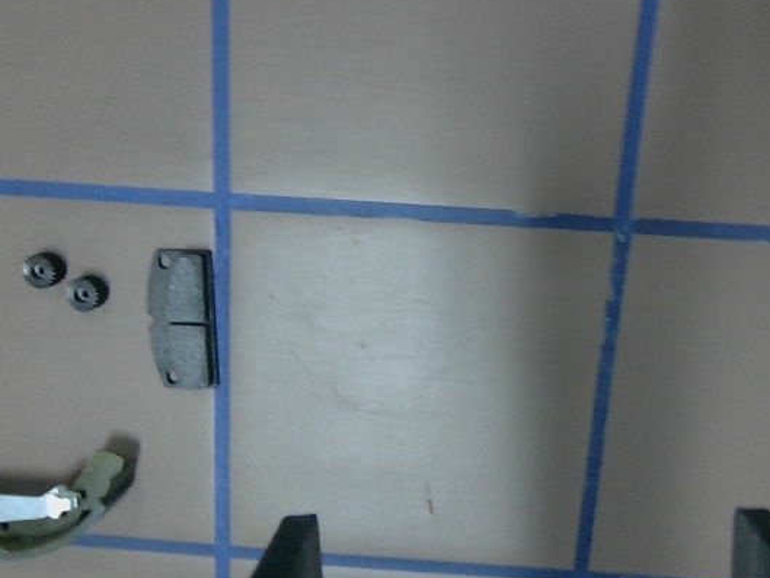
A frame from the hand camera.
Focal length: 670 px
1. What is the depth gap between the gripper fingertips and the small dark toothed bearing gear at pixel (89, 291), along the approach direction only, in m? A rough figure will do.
0.25
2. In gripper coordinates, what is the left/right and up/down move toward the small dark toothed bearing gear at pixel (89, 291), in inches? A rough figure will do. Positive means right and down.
[-10, -1]
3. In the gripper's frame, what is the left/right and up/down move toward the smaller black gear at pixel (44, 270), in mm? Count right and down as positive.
[-272, -37]
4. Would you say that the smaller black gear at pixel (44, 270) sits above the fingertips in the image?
yes
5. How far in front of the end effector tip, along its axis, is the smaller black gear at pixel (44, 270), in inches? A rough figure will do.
10
